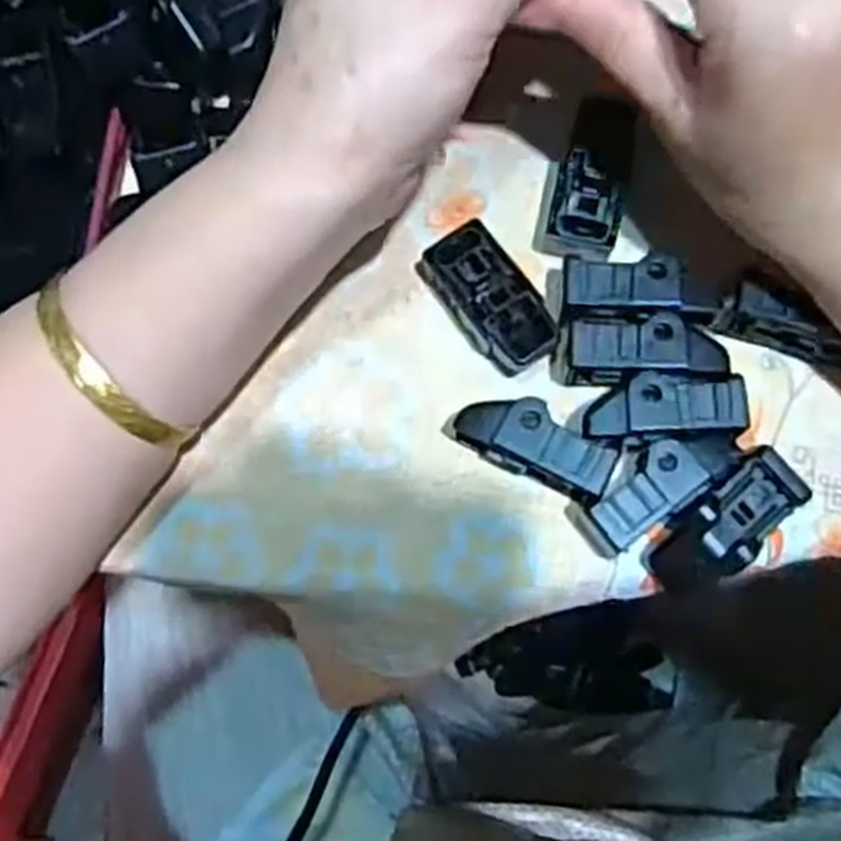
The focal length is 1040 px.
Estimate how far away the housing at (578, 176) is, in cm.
33.3
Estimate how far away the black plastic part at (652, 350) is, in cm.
31.9
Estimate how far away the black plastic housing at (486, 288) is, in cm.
32.8
